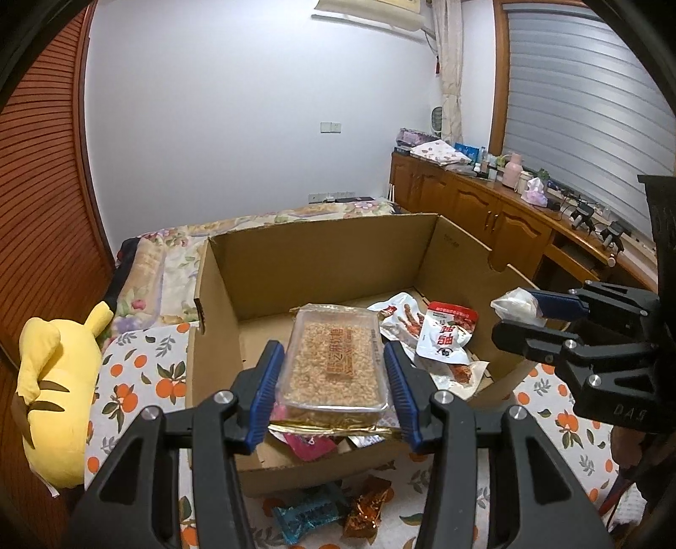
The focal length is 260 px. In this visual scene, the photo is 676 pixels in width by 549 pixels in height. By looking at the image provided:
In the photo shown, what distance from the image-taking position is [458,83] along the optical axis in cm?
146.4

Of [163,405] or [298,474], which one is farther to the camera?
[163,405]

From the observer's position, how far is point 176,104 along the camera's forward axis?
123.9 centimetres

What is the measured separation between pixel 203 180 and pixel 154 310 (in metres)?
1.401

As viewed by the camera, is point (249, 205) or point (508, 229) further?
point (249, 205)

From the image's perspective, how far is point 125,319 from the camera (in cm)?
52.5

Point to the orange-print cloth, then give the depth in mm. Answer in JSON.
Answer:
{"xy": [140, 380], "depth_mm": 229}

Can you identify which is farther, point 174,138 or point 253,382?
point 174,138

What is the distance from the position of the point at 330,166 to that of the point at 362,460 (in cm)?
215.0

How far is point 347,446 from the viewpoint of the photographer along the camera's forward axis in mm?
196

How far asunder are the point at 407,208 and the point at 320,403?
2227mm

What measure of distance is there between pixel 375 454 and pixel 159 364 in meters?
0.274

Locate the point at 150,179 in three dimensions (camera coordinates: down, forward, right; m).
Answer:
(-0.754, 1.464, -1.385)

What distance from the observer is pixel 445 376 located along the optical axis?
0.258 m

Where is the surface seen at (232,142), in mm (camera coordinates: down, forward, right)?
(-1010, 1590, -755)

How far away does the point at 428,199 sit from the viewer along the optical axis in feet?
6.039

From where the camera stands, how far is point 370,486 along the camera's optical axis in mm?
156

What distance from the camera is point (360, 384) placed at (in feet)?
0.354
